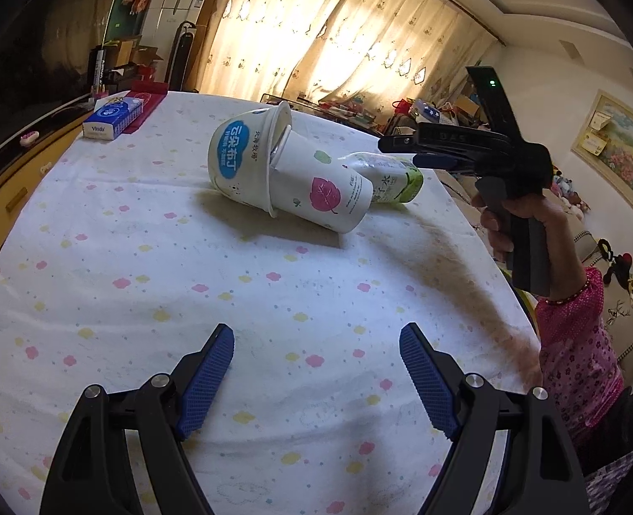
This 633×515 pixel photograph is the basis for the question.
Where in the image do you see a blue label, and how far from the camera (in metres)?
[237,154], 0.161 metres

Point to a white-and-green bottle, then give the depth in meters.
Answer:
[396, 180], 0.285 meters

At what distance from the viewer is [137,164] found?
0.193 m

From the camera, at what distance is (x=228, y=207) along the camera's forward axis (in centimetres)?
19.9

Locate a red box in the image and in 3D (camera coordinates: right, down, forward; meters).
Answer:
(146, 102), at (-0.242, -0.225, 0.260)

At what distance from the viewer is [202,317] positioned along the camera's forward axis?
0.425 ft

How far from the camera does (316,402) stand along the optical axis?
121 millimetres

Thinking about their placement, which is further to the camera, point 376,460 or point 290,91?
point 290,91

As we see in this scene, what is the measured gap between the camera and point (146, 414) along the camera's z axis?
0.171 feet

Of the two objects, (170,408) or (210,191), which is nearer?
(170,408)

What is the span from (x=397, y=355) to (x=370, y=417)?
0.166 ft

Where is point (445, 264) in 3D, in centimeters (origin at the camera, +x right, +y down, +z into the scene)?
(15.1, 0.8, 27.5)

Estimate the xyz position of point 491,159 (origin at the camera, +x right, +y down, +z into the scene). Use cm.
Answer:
(14.1, -8.0, 16.2)

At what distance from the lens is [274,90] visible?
7.542 ft

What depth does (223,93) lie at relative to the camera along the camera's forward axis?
221.3cm

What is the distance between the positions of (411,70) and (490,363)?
9.972ft

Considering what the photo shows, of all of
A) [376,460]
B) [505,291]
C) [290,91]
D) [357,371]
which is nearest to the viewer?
[376,460]

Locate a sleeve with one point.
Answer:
(576, 342)

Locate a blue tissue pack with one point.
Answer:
[112, 118]

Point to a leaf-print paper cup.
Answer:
(320, 188)

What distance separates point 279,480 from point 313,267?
14.2 cm

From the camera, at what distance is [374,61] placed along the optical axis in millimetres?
2095

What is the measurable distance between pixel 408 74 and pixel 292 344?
308.0cm
